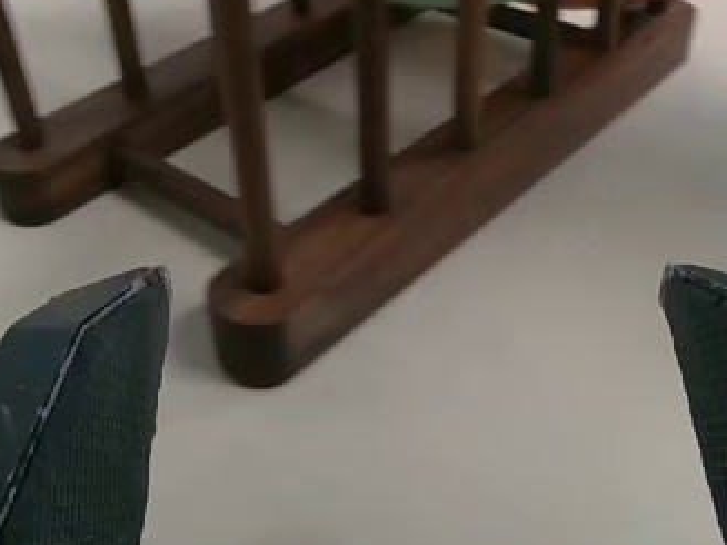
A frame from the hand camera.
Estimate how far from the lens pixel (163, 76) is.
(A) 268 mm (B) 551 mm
A
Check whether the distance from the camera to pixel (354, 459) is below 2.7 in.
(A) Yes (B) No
B
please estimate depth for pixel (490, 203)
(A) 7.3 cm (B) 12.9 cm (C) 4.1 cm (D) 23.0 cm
D
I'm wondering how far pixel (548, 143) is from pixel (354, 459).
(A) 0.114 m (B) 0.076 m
A
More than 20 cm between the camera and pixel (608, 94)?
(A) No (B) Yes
B
